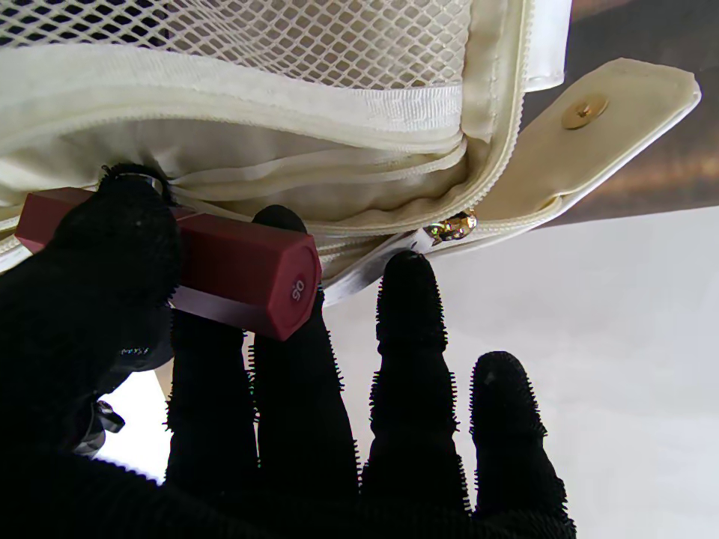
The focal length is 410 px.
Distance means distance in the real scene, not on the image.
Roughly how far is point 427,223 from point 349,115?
40 mm

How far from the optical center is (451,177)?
11.8cm

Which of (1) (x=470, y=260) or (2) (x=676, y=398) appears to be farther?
(1) (x=470, y=260)

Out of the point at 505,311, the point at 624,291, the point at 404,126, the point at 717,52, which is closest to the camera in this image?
the point at 404,126

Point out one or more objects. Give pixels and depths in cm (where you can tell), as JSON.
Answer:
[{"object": "mesh pocket", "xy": [233, 38]}, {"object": "dark red lipstick", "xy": [233, 270], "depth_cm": 9.3}]

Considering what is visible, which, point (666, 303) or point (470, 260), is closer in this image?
point (666, 303)

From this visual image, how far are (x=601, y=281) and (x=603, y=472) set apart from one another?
7.99 inches

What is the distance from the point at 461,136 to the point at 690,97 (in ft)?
0.204

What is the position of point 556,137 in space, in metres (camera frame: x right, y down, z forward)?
(0.067, -0.045, 0.147)

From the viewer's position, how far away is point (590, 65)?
397 mm

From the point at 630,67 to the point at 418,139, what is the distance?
0.084 meters

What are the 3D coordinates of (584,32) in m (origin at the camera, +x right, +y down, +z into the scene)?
(0.204, -0.216, 0.396)

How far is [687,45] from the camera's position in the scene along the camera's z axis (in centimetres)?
35.7

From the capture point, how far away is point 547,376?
0.461m

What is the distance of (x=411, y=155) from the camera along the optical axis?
11.2 cm

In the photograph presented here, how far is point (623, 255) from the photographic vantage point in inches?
15.95

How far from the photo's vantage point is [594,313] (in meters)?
0.426

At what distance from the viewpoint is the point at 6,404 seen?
0.047 metres
